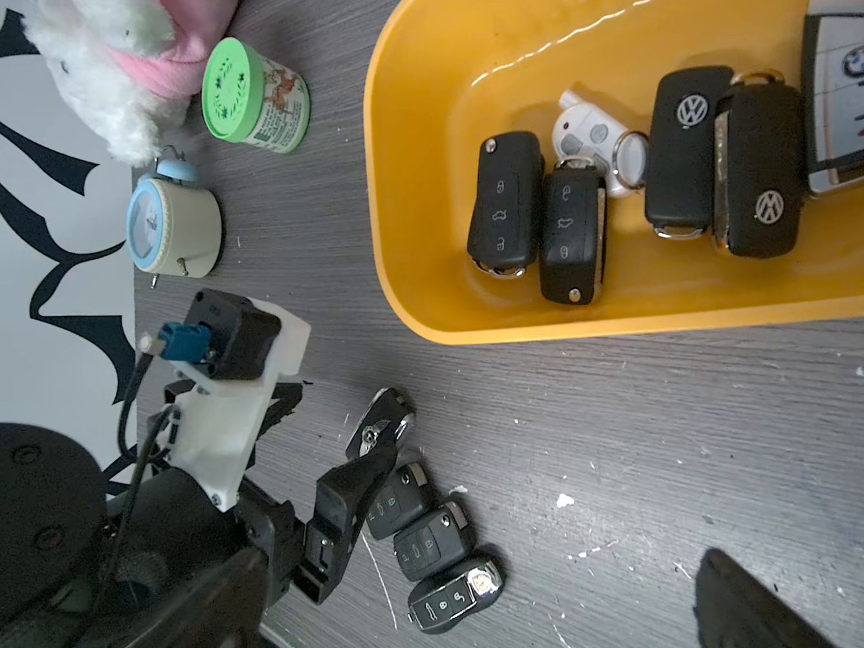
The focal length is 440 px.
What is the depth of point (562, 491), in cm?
25.5
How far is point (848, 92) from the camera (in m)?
0.163
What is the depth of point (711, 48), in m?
0.200
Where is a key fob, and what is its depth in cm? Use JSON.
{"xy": [690, 89], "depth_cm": 19.1}
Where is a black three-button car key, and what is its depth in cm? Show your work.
Position in the image: (574, 216)
Opposite edges: (542, 228), (605, 232)
Span in the image = sqrt((605 - 542)**2 + (232 - 228)**2) = 63 px
Real span ~ 3.2 cm
Distance from the camera = focal length * real span / span in the image = 440 * 3.2 / 63 = 22.3 cm
